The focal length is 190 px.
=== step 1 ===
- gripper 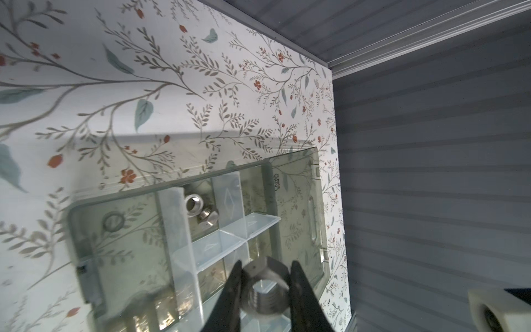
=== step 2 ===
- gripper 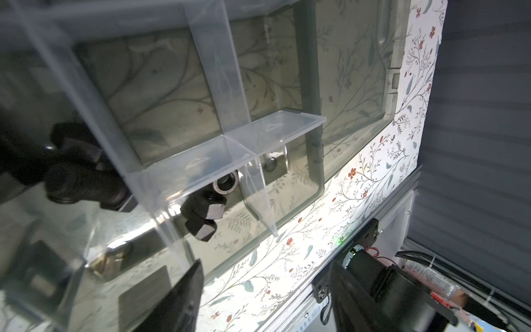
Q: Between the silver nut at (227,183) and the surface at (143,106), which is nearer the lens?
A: surface at (143,106)
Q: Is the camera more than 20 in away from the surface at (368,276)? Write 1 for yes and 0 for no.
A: 0
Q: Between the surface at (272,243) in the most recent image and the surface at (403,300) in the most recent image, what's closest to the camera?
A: surface at (272,243) in the most recent image
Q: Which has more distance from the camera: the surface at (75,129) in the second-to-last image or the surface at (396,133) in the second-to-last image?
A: surface at (396,133) in the second-to-last image
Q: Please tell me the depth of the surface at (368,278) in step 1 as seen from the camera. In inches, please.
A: 22.5
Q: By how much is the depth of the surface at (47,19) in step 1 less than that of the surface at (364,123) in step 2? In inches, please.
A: 5.2
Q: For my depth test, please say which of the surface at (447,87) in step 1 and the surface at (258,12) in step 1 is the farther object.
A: surface at (447,87) in step 1
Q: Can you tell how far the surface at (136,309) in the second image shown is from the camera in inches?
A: 5.0
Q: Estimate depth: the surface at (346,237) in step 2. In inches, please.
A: 14.3
